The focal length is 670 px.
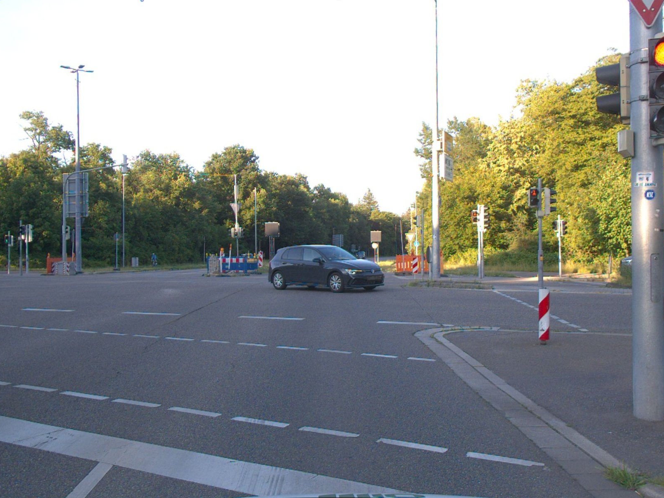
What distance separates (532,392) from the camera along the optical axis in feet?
23.0

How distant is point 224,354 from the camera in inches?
369

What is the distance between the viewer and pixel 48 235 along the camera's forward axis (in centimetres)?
6487

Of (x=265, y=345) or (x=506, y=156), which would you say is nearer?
(x=265, y=345)

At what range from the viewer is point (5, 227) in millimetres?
63036

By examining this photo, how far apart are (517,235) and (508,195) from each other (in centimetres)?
798

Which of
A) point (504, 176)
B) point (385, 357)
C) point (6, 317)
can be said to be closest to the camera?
point (385, 357)

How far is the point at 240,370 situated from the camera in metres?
8.27

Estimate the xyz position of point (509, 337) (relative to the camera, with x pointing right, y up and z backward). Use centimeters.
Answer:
(289, -136, -1086)

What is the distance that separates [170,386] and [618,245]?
4148 centimetres

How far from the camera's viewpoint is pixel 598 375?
7790mm

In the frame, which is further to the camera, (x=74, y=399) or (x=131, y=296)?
(x=131, y=296)

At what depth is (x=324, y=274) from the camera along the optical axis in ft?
69.3

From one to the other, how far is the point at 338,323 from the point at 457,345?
322cm

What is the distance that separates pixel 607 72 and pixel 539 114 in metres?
49.6

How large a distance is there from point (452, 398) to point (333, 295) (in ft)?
42.1

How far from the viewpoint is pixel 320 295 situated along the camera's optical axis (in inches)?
772

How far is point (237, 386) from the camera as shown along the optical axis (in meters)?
7.33

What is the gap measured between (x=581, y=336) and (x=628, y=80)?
5.62m

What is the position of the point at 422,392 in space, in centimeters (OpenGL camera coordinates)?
(95, -144, -706)

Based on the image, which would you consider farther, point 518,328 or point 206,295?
point 206,295

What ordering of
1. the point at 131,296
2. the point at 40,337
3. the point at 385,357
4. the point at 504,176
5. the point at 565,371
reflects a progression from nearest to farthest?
the point at 565,371
the point at 385,357
the point at 40,337
the point at 131,296
the point at 504,176

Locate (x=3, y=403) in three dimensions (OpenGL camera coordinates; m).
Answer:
(-3.22, -1.45, -6.61)
